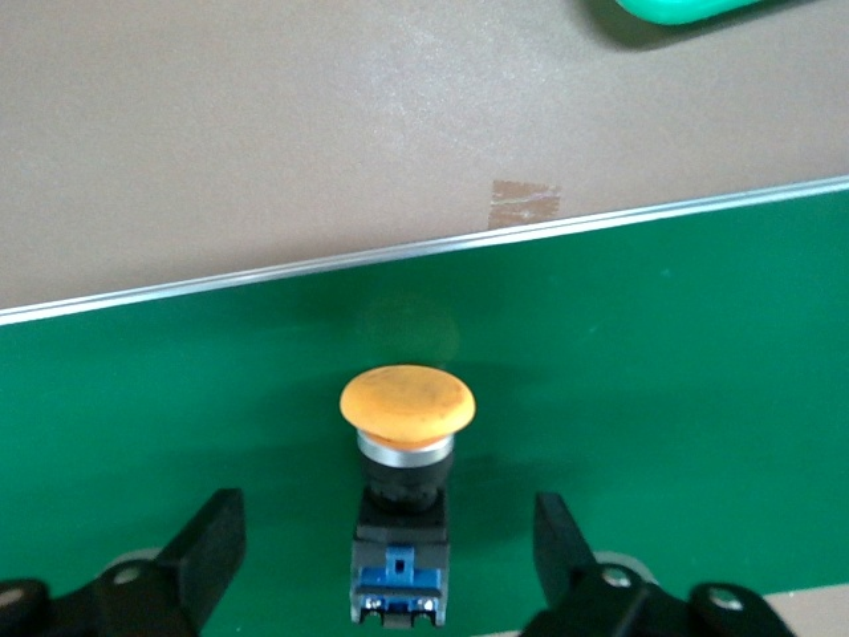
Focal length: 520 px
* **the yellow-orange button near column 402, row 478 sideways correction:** 3 mm right
